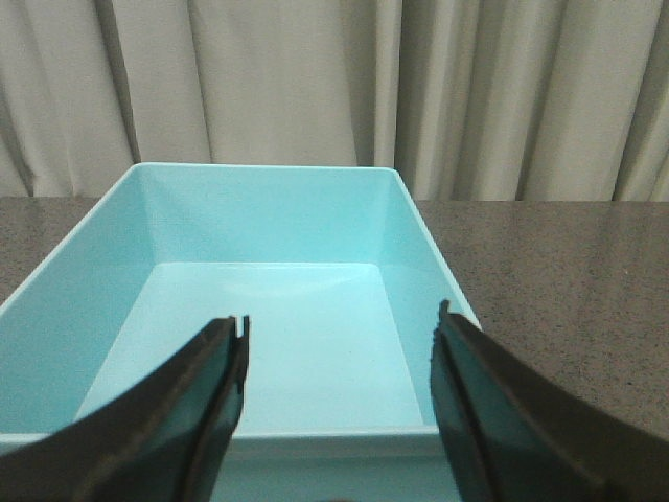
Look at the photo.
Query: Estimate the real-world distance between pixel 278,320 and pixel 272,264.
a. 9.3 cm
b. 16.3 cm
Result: a
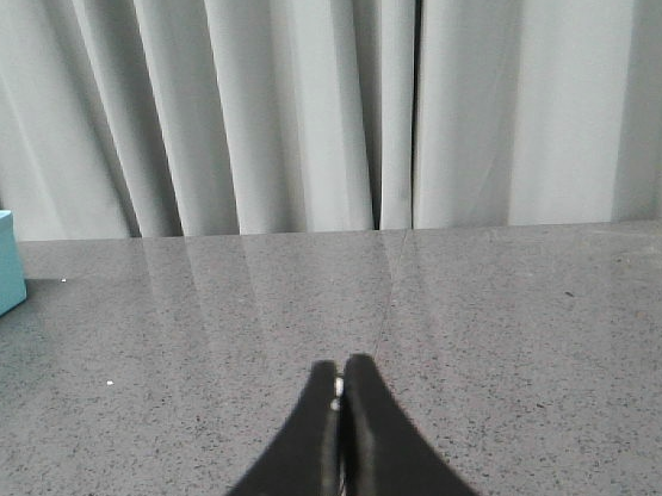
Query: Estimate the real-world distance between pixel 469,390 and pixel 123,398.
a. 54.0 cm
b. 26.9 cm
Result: b
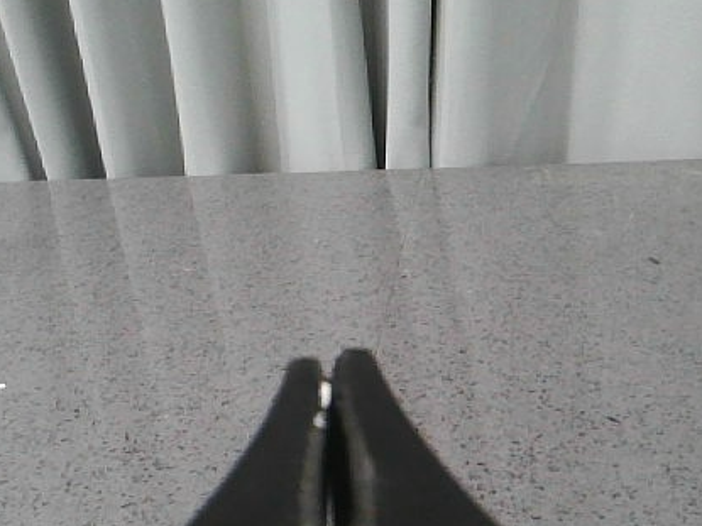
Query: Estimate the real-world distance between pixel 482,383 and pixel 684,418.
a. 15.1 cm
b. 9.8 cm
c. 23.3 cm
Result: b
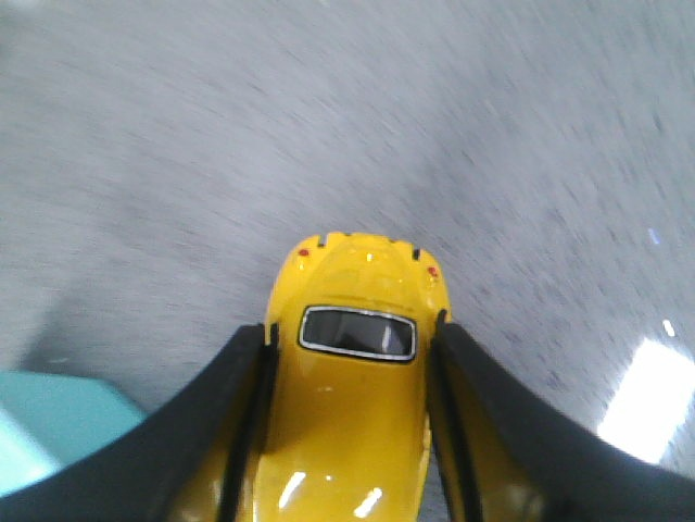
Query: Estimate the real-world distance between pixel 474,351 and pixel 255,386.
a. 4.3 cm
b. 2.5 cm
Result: a
